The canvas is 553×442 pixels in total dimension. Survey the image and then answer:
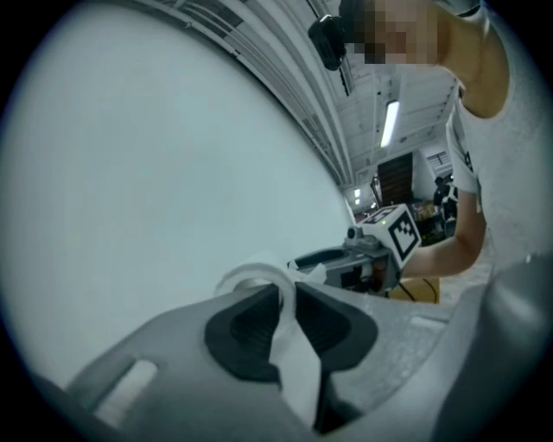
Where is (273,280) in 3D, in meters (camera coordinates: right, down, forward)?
(-0.007, 0.050, 0.100)

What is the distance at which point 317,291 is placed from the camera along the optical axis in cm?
8.6

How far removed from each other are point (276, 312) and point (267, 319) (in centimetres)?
1.5

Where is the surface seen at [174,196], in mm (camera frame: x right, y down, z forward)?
(-159, -34, 161)

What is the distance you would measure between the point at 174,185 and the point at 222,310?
0.643ft

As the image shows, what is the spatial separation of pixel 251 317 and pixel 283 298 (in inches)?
1.51

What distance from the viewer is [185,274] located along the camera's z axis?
0.15 m

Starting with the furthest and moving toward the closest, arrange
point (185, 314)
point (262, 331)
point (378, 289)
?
1. point (378, 289)
2. point (262, 331)
3. point (185, 314)

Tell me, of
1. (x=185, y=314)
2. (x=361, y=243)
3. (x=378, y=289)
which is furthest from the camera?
(x=361, y=243)

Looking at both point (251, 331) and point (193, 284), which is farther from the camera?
point (193, 284)

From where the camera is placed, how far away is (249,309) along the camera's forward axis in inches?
2.59

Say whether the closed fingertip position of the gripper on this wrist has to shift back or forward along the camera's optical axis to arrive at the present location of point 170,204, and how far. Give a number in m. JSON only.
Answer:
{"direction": "forward", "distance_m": 0.044}

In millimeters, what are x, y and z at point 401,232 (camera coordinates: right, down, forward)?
(166, 19, 142)

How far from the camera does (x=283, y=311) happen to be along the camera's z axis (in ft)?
0.33

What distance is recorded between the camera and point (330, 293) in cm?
8.1

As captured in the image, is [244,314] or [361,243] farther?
[361,243]

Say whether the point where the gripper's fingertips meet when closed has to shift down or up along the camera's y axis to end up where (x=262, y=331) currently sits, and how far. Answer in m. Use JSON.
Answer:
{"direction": "down", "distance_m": 0.028}

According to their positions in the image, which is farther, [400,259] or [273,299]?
[400,259]

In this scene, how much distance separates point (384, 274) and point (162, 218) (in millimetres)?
300

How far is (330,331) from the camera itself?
0.06 m

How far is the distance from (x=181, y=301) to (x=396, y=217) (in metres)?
0.31

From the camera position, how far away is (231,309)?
2.42 inches

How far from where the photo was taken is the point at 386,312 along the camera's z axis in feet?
0.16

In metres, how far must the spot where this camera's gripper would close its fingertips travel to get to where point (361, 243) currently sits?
0.13

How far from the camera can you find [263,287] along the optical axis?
0.10 m

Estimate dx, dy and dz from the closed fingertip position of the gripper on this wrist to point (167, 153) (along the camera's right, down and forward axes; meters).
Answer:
(-0.192, -0.160, 0.046)

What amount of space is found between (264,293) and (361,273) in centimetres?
12.0
